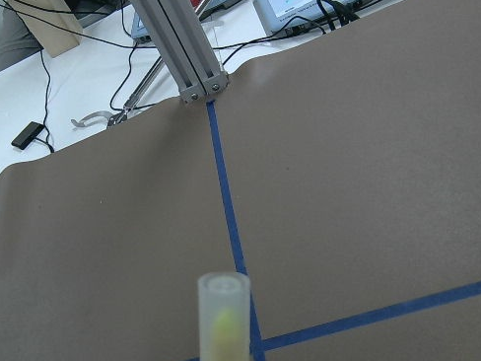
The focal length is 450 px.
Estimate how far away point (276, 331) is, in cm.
39.0
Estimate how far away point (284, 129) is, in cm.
53.7
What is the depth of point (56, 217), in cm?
62.3
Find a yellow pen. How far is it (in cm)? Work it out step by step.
Position in the image: (224, 291)
Opposite edges: (200, 352), (248, 352)
Size in the image = 248 − 200 = 48 px
Physical size ≈ 1.6 cm
Distance = focal length × physical size / size in the image = 450 × 1.6 / 48 = 15.0 cm
